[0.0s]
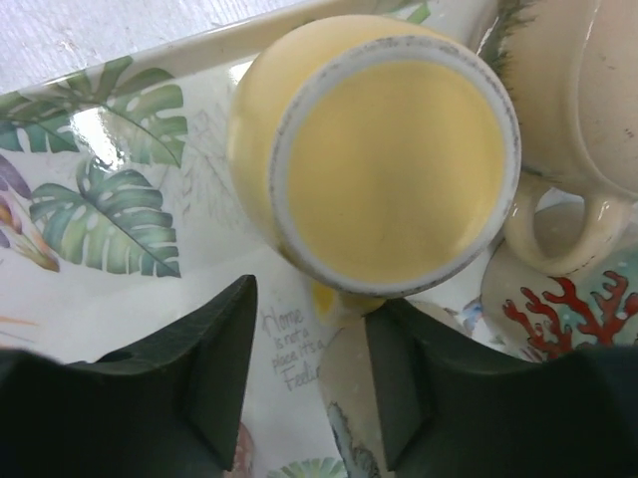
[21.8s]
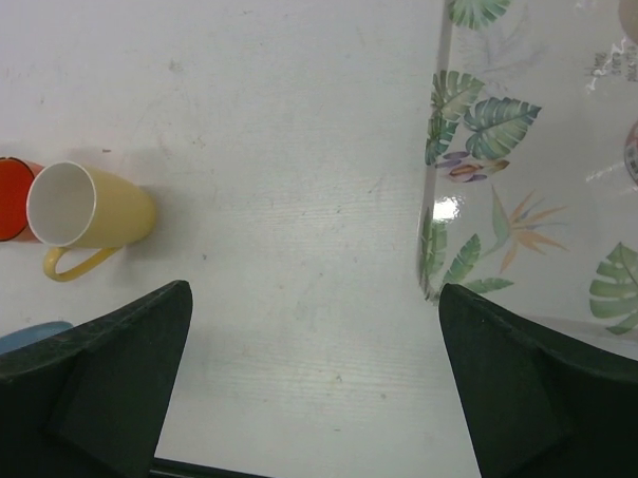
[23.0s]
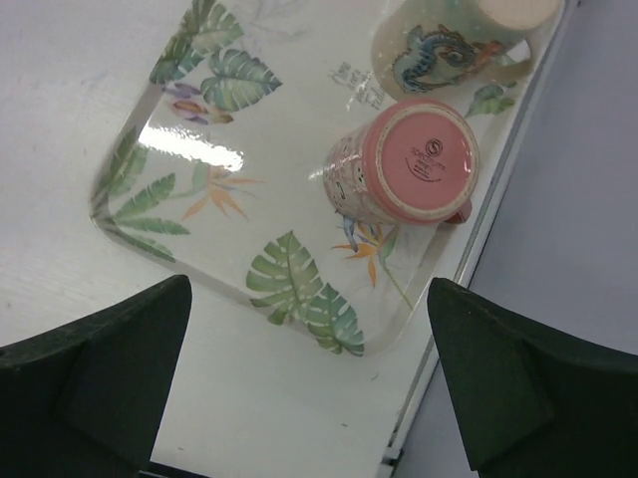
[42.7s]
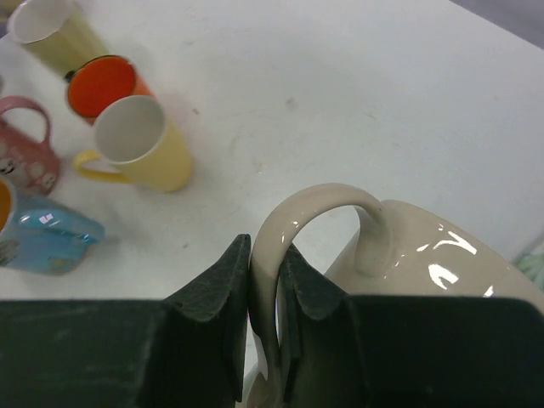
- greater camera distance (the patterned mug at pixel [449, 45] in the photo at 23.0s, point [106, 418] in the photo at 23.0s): the patterned mug at pixel [449, 45] in the photo at 23.0s
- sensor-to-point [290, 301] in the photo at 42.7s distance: 8.1 cm
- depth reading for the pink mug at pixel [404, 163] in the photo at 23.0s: 25.7 cm
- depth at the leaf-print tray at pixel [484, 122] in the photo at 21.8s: 37.5 cm
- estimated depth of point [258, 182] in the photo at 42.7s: 40.2 cm
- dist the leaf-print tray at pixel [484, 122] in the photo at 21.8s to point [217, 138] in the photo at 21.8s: 27.2 cm
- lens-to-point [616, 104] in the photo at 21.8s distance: 34.5 cm
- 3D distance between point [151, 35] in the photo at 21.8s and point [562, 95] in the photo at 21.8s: 44.4 cm
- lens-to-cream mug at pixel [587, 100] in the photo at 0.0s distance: 11.3 cm
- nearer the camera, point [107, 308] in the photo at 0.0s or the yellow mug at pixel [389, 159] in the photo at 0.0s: the yellow mug at pixel [389, 159] in the photo at 0.0s
